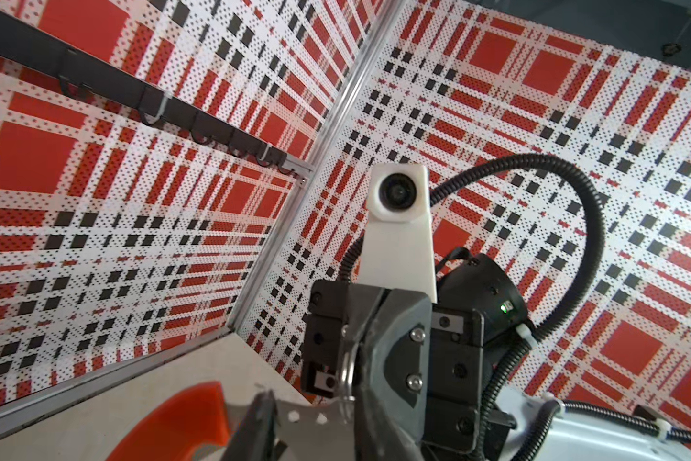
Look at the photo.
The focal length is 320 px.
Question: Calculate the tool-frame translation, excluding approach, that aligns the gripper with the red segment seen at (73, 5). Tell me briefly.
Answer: You'd move 22 cm to the left and 12 cm up.

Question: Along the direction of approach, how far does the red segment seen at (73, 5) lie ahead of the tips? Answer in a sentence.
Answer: Depth-wise, along the approach, the red segment seen at (73, 5) lies in front of the fingers by 30 cm.

